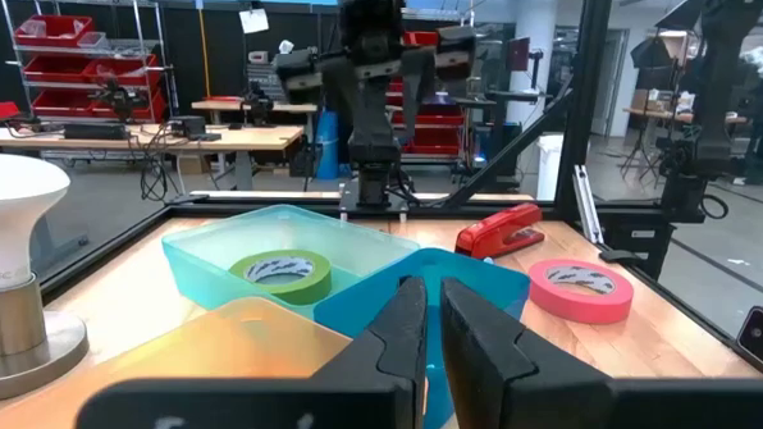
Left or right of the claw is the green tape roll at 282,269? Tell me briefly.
The answer is left.
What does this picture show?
It shows a robot gripper over a wooden tabletop with colored plastic bins, rolls of tape and a red stapler, in a workshop-like room.
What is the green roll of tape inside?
The green roll of tape is inside a translucent, pale teal bin.
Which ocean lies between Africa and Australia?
The Indian Ocean lies between Africa and Australia.
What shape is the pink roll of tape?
It is a round ring with a hole in the middle.
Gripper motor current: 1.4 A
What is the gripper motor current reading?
The gripper motor current is 1.4 A.
